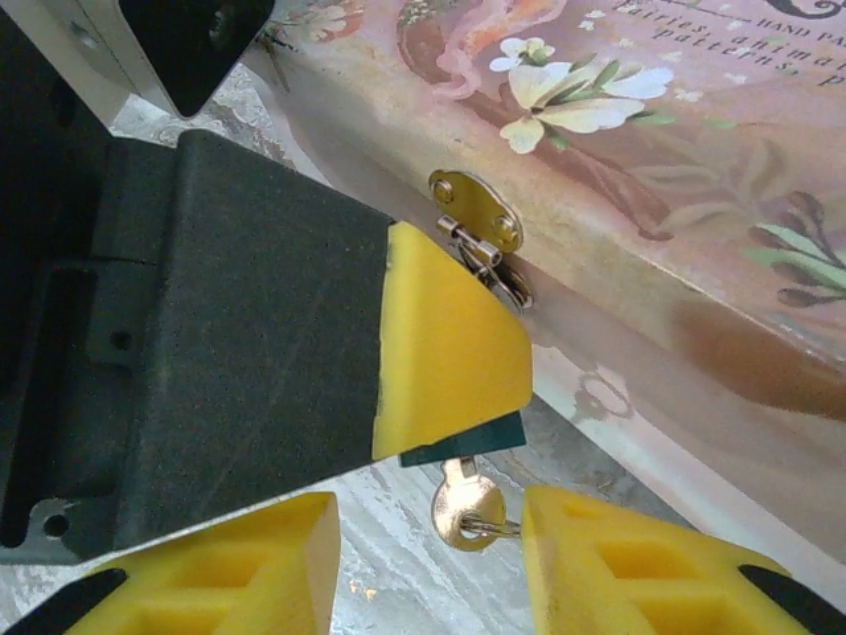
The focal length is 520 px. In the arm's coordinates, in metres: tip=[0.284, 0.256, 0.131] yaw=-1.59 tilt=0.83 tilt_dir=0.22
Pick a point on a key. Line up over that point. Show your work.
Key: at (468, 496)
Going straight down, the gripper lands at: (451, 513)
Error right in the picture ~ 0.004 m
Error up in the picture ~ 0.003 m
Picture right, in the arm's axes = (cos(yaw), sin(yaw)) = (cos(-1.59), sin(-1.59)) = (-0.019, -1.000)
Picture up, in the arm's axes = (-sin(yaw), cos(yaw)) = (1.000, -0.019)
Move = error right * picture right + error up * picture up = 0.004 * (-0.019, -1.000) + 0.003 * (1.000, -0.019) = (0.003, -0.004) m
Goal = tip + move = (0.284, 0.256) + (0.003, -0.004) = (0.287, 0.252) m
Distance to move = sqrt(0.003**2 + (-0.004)**2) = 0.005 m
Already lined up (within 0.02 m)? 0.005 < 0.02, so yes
